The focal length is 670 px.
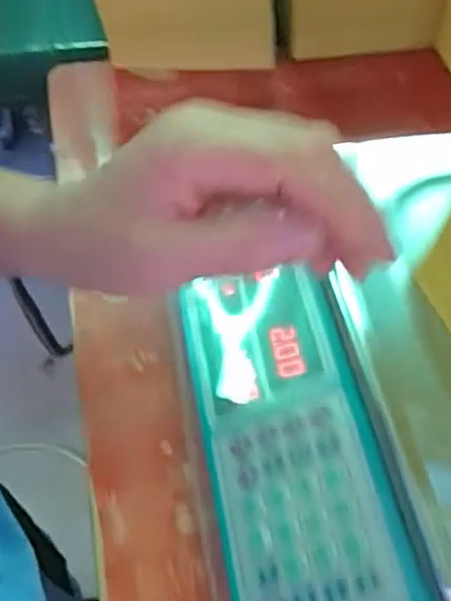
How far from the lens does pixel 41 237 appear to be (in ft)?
0.91

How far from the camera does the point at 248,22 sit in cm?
67.0

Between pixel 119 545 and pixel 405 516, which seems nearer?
pixel 405 516

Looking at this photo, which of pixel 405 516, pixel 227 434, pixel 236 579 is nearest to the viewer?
pixel 405 516

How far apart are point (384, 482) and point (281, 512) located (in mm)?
61

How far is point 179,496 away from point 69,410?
101.2 cm

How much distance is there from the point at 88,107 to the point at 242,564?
467 millimetres

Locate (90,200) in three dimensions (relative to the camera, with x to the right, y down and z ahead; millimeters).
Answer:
(-51, -38, 257)

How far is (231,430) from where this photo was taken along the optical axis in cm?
40.8

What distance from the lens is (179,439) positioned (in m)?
0.45

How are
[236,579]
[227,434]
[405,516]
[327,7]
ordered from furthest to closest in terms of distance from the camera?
[327,7]
[227,434]
[236,579]
[405,516]

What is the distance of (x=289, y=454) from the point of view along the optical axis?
0.39 m

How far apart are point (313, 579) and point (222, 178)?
0.22m

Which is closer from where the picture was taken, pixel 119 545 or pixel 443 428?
pixel 443 428

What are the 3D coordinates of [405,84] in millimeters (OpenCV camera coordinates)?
(186, -224, 679)

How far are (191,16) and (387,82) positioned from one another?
21.1 cm

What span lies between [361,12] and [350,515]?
0.55m

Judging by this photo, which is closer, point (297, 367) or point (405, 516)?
point (405, 516)

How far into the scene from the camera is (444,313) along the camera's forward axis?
0.39 meters

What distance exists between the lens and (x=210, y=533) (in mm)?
410

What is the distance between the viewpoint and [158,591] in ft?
1.31

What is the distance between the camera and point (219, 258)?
9.45 inches

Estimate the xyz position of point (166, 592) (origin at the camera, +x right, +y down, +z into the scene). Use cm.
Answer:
(-3.4, 16.9, 39.8)
